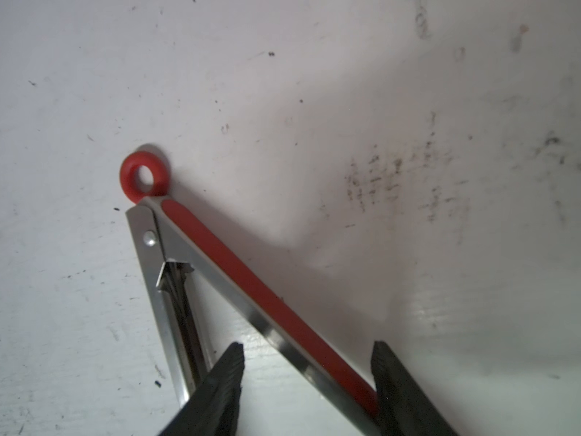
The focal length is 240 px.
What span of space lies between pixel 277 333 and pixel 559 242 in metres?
0.106

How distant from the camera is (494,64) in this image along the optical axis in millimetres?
79

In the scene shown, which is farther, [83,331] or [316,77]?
[83,331]

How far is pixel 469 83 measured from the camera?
0.081 m

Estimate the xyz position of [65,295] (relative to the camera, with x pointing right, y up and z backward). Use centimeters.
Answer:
(-12.5, -4.1, -14.5)

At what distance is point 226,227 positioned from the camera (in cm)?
11.3

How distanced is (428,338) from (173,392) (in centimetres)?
13.2

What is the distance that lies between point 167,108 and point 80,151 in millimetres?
54

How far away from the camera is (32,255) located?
14.7cm

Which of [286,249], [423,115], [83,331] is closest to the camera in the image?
[423,115]

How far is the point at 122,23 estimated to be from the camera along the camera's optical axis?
11.2 centimetres

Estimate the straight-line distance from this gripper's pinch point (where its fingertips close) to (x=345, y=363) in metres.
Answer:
0.019

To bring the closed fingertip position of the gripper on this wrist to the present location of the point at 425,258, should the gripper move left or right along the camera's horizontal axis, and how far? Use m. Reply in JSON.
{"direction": "right", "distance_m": 0.047}

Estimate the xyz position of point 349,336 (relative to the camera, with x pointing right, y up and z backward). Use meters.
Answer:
(0.026, -0.048, -0.105)

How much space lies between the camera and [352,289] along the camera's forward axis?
10.2 cm

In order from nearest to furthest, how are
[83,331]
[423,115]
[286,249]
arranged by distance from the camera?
[423,115] → [286,249] → [83,331]

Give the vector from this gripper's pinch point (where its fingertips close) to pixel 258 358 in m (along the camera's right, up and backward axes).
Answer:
(-0.021, -0.013, -0.023)

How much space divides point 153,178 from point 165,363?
9.1 cm

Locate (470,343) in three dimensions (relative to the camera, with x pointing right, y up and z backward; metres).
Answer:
(0.071, -0.047, -0.093)

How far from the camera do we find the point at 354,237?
0.325ft

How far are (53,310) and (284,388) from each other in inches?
5.49

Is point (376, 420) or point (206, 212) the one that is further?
point (206, 212)

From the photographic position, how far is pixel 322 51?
9.2cm

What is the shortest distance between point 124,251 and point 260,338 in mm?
81

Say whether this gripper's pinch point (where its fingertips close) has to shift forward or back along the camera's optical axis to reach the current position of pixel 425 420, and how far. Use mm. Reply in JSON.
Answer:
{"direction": "back", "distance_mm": 37}

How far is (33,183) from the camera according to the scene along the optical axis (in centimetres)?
13.9

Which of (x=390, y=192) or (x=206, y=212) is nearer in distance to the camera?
(x=390, y=192)
